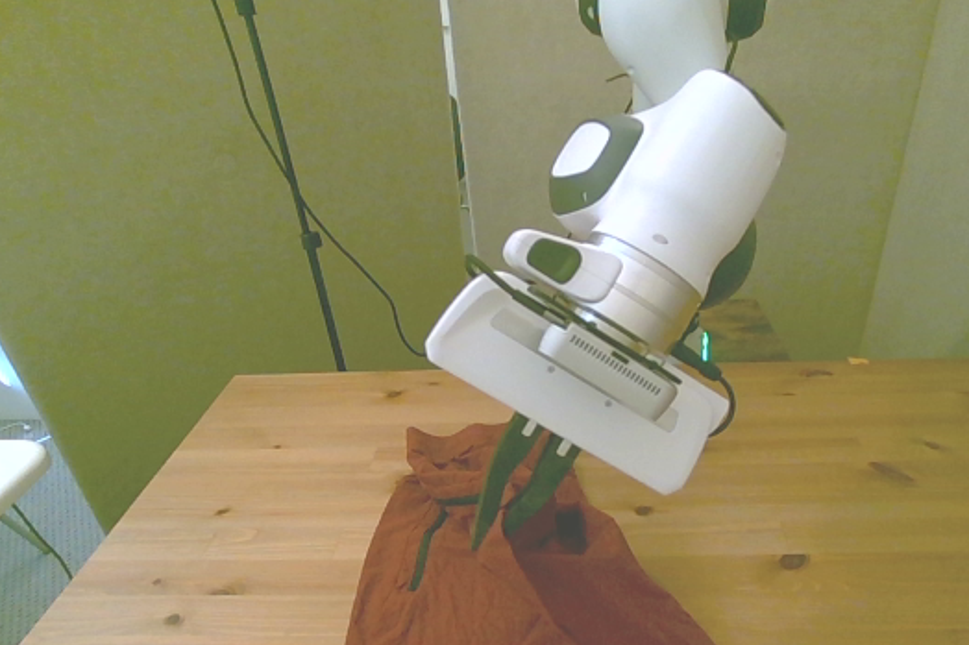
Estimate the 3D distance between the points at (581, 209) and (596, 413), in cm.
14.7
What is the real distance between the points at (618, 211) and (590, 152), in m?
0.064
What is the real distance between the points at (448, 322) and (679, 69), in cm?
35.1
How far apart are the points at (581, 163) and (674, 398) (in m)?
0.176
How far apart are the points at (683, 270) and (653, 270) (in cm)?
2.0
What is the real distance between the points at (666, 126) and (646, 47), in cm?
22.2
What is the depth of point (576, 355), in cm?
47.6
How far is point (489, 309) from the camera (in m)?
0.460
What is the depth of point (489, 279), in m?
0.450
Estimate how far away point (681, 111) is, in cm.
45.6
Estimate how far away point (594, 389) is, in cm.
47.9
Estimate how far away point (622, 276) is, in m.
0.446
